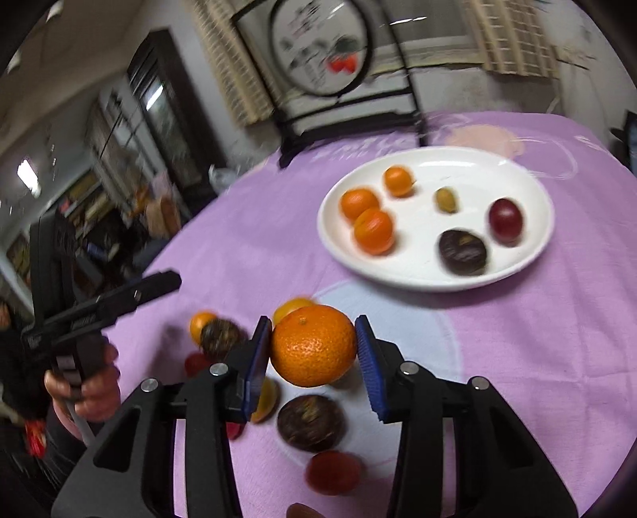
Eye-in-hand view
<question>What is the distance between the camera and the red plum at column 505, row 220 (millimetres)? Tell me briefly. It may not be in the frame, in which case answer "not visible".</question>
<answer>Roughly 158 millimetres.</answer>
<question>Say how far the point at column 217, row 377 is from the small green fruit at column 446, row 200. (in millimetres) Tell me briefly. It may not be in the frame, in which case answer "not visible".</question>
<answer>It's about 247 millimetres.</answer>
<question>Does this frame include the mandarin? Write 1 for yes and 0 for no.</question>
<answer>1</answer>
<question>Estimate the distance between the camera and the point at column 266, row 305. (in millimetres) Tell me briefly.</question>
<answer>About 243 millimetres.</answer>
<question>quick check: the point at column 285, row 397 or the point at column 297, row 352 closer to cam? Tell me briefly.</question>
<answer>The nearer one is the point at column 297, row 352.</answer>
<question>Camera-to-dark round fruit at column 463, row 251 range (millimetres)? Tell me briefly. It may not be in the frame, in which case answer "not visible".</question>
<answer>About 161 millimetres from the camera.</answer>
